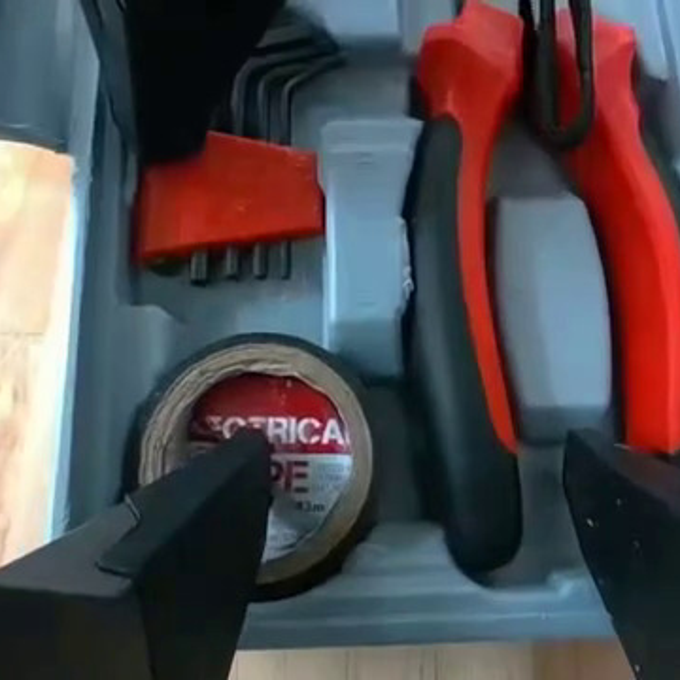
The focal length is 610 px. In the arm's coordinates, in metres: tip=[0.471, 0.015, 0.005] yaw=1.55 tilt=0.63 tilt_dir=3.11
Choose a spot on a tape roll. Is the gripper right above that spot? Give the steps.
Tape roll: pixel (265, 450)
Going straight down, the gripper lands at: (418, 452)
Gap right in the picture ≈ -0.025 m
Gap up in the picture ≈ -0.001 m
Picture right, in the arm's axes = (cos(yaw), sin(yaw)) = (cos(1.55), sin(1.55)) = (0.021, 1.000)
Picture up, in the arm's axes = (-sin(yaw), cos(yaw)) = (-1.000, 0.021)
Move = gap right * picture right + gap up * picture up = -0.025 * (0.021, 1.000) + (-0.001) * (-1.000, 0.021) = (0.000, -0.025) m
Goal = tip + move = (0.471, 0.015) + (0.000, -0.025) = (0.471, -0.010) m
Distance to move = sqrt(0.000^2 + (-0.025)^2) = 0.025 m
Lined up (within 0.02 m)? 0.025 >= 0.02, so no
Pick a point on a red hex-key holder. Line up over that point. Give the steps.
Red hex-key holder: pixel (229, 203)
Going straight down, the gripper lands at: (418, 452)
Gap right in the picture ≈ -0.033 m
Gap up in the picture ≈ 0.044 m
Picture right, in the arm's axes = (cos(yaw), sin(yaw)) = (cos(1.55), sin(1.55)) = (0.021, 1.000)
Picture up, in the arm's axes = (-sin(yaw), cos(yaw)) = (-1.000, 0.021)
Move = gap right * picture right + gap up * picture up = -0.033 * (0.021, 1.000) + 0.044 * (-1.000, 0.021) = (-0.045, -0.032) m
Goal = tip + move = (0.471, 0.015) + (-0.045, -0.032) = (0.426, -0.017) m
Distance to move = sqrt((-0.045)^2 + (-0.032)^2) = 0.055 m
Lined up before the move (within 0.02 m)? 0.055 >= 0.02, so no
